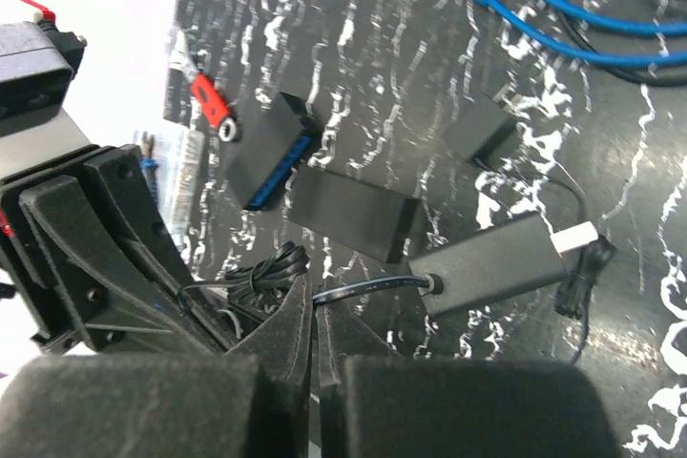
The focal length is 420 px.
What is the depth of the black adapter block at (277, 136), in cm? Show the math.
True size ≈ 14.7 cm
Opposite edges: (233, 194), (304, 103)
Size in the image = sqrt((304 - 233)^2 + (194 - 103)^2) = 115 px
Distance from the camera = focal length * true size / size in the image = 420 * 14.7 / 115 = 53.7 cm
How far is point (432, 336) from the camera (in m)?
0.387
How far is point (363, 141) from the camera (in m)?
0.439
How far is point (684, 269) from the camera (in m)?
0.270
